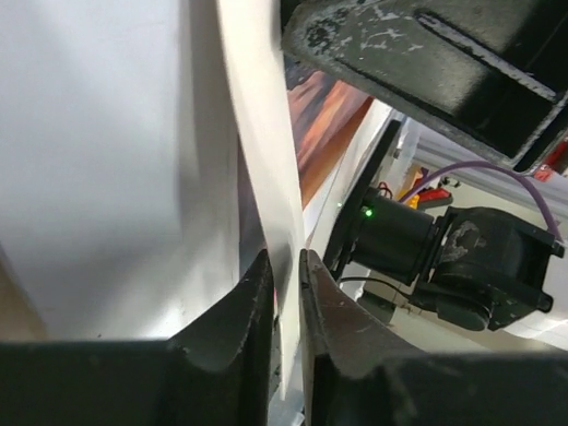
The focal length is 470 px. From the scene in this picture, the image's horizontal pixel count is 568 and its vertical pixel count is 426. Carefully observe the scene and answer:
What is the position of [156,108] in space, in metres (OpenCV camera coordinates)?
(-0.026, -0.022, 0.097)

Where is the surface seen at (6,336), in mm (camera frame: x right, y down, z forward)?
(-52, 23, 88)

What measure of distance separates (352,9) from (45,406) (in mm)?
113

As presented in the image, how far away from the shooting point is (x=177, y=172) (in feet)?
0.380

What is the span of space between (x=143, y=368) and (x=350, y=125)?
0.240m

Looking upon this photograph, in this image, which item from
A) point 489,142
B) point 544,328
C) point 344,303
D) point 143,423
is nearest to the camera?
point 143,423

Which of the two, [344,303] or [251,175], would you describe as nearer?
[344,303]

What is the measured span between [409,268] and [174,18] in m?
0.319

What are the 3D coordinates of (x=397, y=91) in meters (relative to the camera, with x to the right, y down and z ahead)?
(0.033, -0.036, 0.136)

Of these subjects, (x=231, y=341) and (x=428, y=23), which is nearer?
(x=231, y=341)

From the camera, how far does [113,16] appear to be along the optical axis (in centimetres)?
7.6

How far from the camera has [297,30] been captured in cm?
11.9

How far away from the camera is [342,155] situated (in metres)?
0.275

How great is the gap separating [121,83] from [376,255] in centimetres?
31.9

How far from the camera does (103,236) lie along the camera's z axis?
10.0 cm

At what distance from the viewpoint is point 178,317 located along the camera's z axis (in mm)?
154

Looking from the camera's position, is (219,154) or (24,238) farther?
(219,154)

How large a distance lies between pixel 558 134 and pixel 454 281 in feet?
0.726

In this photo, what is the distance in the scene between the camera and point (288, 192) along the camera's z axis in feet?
0.502

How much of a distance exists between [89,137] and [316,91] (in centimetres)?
11.6

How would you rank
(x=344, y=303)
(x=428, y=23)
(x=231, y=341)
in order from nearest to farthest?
(x=231, y=341), (x=344, y=303), (x=428, y=23)

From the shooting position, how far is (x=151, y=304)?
133 mm

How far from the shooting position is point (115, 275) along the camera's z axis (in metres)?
0.111
